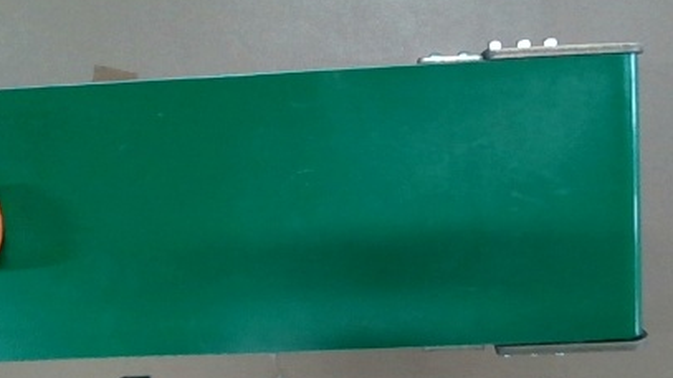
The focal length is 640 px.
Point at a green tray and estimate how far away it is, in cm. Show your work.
Position in the image: (420, 205)
Opposite edges: (6, 216), (637, 196)
Size in the image = √((637 - 6)² + (216 - 196)²) = 631 px
Real size ≈ 33.5 cm
Depth = focal length · real size / size in the image = 640 · 33.5 / 631 = 34.0 cm
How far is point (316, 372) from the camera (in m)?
0.416
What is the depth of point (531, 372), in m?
0.409
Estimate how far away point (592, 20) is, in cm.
38.7
